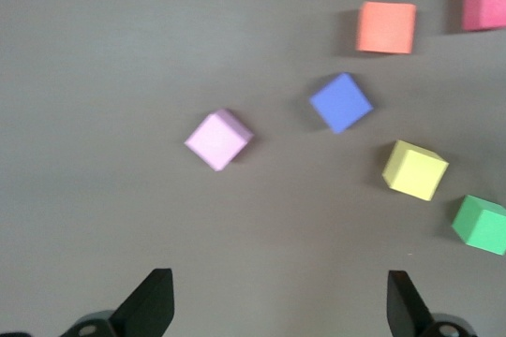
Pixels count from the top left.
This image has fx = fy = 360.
Q: Seen from in front of a backlit sign showing this photo, does the yellow block located at (x=413, y=172) appear to the right or left of the purple block located at (x=219, y=138)?
A: right
Q: Which way would a fan aimed from the yellow block located at (x=413, y=172) at the purple block located at (x=219, y=138) push the air, left or right as seen by the camera?
A: left
Q: Printing this photo line by line beginning at the top, would the orange block located at (x=386, y=23) start printing later than the purple block located at (x=219, y=138)?
A: no
